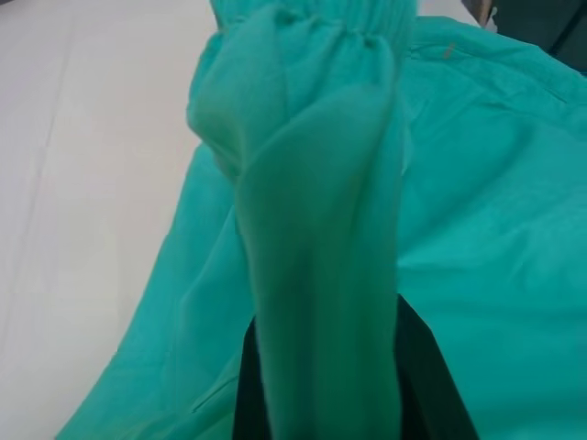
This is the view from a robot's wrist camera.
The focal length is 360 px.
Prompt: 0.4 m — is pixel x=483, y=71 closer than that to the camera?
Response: yes

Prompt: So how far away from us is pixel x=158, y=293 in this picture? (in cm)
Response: 18.3 cm

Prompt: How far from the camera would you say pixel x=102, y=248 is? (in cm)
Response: 24.0 cm

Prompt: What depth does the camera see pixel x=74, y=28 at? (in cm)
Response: 41.9 cm

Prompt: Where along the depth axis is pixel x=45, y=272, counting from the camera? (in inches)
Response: 9.6 in

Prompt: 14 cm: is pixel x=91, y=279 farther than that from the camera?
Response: yes

